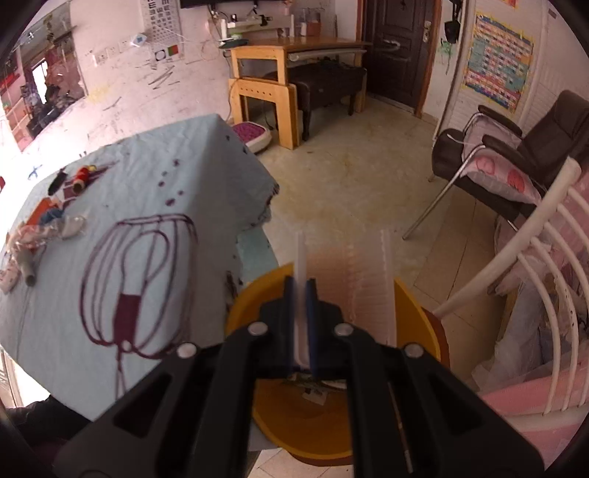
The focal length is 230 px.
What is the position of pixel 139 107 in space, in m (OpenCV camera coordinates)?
(-1.052, -0.829, 1.053)

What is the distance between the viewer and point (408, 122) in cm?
188.0

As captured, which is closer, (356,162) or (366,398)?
(366,398)

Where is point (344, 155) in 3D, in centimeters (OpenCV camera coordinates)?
(31.2, -52.7, 147.2)

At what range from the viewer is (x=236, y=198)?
0.368 meters

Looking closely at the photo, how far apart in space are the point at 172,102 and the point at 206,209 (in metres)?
1.572

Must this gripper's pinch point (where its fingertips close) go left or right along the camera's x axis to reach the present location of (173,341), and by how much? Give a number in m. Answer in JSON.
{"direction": "left", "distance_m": 0.080}

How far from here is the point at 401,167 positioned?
141.0 cm

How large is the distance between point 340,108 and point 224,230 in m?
2.165

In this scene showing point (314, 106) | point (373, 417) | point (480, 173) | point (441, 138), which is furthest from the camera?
point (314, 106)

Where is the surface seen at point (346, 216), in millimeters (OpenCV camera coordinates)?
(246, -82, 1142)

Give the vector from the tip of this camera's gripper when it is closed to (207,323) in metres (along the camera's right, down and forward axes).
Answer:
(-0.080, 0.043, 0.046)

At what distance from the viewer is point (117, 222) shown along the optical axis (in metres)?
0.166

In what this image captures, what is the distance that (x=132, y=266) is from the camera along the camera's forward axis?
138mm

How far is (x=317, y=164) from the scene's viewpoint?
140.3 cm

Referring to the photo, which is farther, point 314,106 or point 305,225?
point 314,106

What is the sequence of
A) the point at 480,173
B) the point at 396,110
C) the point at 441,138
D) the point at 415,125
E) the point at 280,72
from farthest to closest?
the point at 396,110, the point at 415,125, the point at 280,72, the point at 441,138, the point at 480,173

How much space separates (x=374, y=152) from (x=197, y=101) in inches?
54.17

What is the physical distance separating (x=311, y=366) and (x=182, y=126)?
1.092 feet

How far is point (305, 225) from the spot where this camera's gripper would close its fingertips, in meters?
0.985

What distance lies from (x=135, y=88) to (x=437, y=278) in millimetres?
2051

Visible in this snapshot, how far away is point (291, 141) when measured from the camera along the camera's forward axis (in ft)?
4.771

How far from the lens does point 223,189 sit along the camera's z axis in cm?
28.1

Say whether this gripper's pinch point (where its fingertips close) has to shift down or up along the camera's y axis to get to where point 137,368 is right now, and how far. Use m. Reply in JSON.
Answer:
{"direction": "down", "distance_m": 0.048}

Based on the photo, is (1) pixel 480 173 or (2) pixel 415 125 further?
(2) pixel 415 125

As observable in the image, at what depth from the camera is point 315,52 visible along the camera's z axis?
112.3cm

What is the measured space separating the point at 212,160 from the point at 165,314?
0.605 ft
